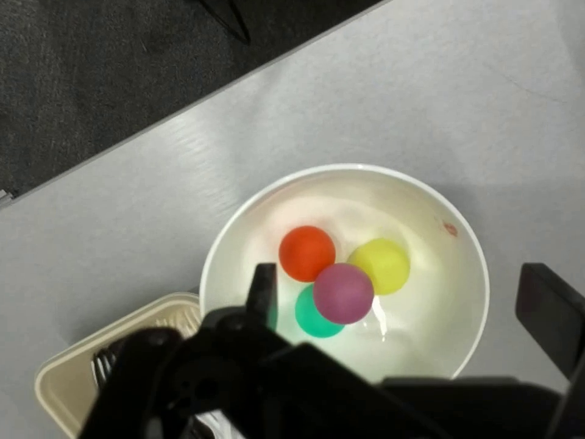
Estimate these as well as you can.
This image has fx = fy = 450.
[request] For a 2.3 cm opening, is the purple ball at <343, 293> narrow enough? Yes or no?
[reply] No
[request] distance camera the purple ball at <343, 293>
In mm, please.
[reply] 290 mm
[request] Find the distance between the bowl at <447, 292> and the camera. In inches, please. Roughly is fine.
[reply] 12 in
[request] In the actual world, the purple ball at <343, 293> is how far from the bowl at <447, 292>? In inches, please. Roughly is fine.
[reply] 3 in
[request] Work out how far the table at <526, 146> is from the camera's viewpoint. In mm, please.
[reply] 324 mm
